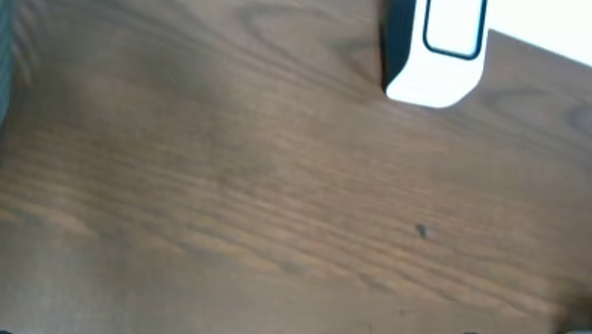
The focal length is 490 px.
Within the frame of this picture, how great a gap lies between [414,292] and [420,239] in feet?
0.178

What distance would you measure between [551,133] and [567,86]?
0.273 feet

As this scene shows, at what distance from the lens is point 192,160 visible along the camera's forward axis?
43.3 centimetres

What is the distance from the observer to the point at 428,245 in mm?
515

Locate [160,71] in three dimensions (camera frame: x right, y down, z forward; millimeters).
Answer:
(-126, -88, 446)

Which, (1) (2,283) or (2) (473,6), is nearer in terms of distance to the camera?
(1) (2,283)

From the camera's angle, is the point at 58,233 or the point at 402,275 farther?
the point at 402,275

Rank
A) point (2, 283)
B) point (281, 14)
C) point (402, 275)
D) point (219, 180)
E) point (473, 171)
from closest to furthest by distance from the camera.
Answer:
1. point (2, 283)
2. point (219, 180)
3. point (402, 275)
4. point (281, 14)
5. point (473, 171)

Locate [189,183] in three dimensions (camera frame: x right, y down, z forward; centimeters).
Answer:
(-9.4, 1.5, 42.5)

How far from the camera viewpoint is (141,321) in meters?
0.373

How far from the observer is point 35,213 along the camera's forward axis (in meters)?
0.362

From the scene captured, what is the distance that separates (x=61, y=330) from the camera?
346mm

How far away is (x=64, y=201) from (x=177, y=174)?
98 mm

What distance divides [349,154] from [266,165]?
0.305ft

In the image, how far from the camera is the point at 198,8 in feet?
1.589

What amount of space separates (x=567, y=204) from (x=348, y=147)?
29.3 cm

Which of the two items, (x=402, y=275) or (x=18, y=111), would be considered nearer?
(x=18, y=111)

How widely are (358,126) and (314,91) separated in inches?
2.29

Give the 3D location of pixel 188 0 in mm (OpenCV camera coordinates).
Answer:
(-108, -165, 482)

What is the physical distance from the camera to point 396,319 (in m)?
0.473

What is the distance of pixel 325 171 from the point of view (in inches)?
19.26

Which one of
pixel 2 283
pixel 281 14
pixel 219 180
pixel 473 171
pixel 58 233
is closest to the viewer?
pixel 2 283

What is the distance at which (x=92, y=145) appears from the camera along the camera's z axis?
0.398m
